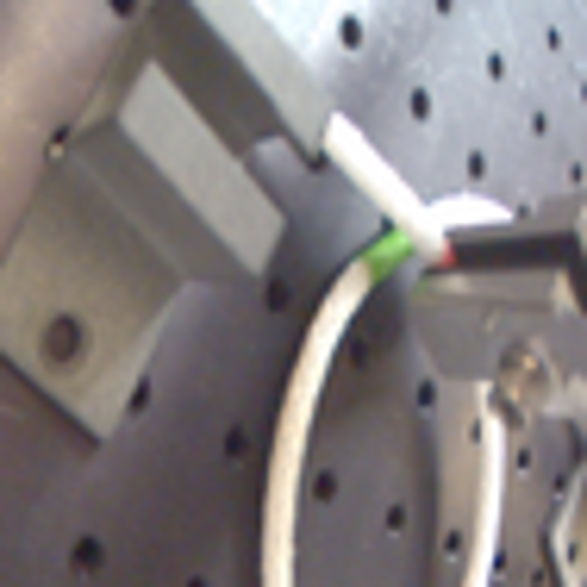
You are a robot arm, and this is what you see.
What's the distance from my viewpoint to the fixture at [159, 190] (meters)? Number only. 0.10
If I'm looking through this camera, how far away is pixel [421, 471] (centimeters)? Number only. 16
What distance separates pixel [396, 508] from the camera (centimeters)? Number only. 16
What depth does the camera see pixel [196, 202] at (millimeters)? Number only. 93
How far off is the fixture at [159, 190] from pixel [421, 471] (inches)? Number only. 4
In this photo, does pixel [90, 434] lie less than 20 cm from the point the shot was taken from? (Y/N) Y
